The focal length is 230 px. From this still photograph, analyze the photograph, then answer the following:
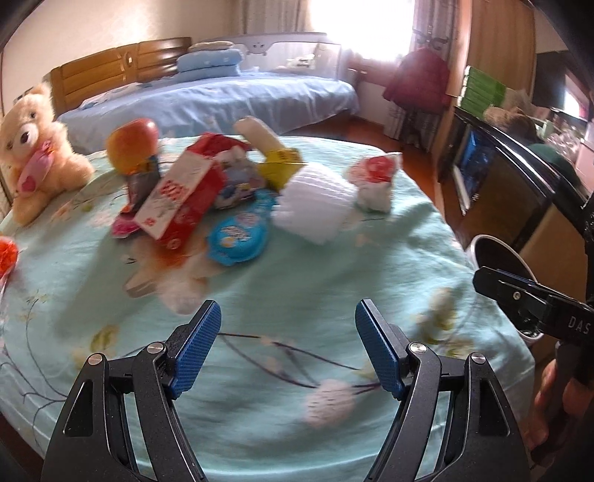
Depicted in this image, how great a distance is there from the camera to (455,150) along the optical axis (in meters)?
0.972

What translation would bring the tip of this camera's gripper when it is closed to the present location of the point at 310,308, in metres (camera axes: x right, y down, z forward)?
(0.017, 0.011, 0.027)

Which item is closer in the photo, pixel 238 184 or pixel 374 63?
pixel 238 184

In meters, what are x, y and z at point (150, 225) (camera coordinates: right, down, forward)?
(-0.113, -0.015, 0.169)

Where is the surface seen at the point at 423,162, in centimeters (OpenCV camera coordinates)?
(126.7, -74.8, 175.4)

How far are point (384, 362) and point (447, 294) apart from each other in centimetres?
13.6

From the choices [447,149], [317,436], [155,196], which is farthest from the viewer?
[447,149]

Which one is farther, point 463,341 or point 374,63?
point 374,63

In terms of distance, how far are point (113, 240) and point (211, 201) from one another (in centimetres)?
11.7

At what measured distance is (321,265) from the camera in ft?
0.611

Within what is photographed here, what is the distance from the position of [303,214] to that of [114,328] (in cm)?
17.5

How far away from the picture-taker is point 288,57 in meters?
1.653

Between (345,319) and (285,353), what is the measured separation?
0.050m

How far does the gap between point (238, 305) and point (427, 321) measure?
0.144m

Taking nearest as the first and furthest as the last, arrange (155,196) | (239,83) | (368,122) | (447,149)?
(155,196), (239,83), (447,149), (368,122)

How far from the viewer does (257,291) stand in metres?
0.165

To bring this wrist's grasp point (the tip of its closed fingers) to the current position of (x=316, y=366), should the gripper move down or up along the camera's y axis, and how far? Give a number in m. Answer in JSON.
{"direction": "down", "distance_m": 0.042}

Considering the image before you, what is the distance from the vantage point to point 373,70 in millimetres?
1890

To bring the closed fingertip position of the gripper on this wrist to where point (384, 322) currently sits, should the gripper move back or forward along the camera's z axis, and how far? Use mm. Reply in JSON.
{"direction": "back", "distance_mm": 42}

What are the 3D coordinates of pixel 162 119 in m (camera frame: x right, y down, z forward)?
(-0.313, -0.315, 0.458)

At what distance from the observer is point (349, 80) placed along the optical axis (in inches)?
70.96

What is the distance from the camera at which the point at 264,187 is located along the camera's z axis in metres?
0.242

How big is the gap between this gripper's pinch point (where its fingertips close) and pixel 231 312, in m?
0.044

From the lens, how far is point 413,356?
66 millimetres

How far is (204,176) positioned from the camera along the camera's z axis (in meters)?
0.177

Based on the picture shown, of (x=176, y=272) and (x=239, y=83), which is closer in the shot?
(x=176, y=272)

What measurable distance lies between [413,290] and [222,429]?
0.583ft
